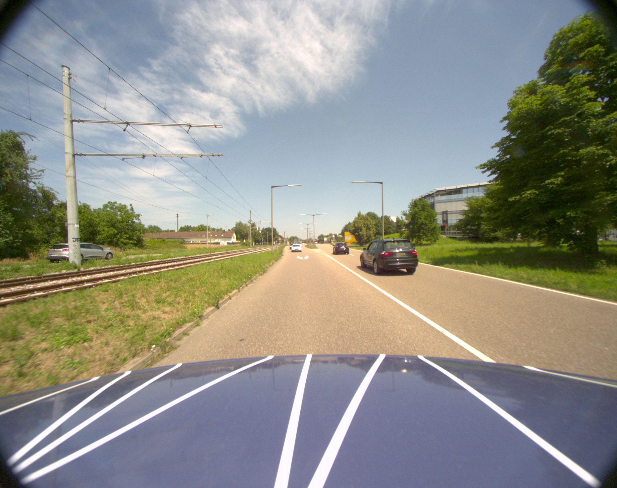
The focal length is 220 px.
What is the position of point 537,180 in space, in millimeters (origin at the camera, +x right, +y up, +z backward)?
(10325, 2967, -9837)

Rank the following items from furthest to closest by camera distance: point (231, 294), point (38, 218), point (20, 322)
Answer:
point (38, 218) → point (231, 294) → point (20, 322)

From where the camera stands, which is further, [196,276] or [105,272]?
[105,272]

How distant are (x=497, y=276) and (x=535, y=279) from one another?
1092mm

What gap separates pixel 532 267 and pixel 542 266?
1435 mm

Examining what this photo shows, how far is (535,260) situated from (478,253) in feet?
15.3

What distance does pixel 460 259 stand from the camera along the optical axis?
1472cm

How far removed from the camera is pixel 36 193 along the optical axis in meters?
16.3

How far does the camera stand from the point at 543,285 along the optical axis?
697 centimetres

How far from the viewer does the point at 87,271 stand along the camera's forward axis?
11094 mm

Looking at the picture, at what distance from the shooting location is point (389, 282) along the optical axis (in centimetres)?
838

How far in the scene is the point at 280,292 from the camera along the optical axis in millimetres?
7613

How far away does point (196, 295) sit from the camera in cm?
597

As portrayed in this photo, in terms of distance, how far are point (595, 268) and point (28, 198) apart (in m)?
31.3

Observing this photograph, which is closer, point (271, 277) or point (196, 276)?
point (196, 276)

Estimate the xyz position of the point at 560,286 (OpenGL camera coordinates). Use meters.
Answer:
(7.51, -1.21, -6.49)

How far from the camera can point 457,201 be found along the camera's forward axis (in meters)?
59.4

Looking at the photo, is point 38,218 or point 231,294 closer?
point 231,294

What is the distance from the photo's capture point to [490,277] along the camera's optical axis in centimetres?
887

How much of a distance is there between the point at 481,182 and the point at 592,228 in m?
61.4

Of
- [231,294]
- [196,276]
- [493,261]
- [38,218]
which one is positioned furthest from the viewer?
[38,218]

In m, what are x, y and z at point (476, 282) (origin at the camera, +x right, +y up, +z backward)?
(6.26, -1.36, -8.16)

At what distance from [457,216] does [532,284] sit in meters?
62.7
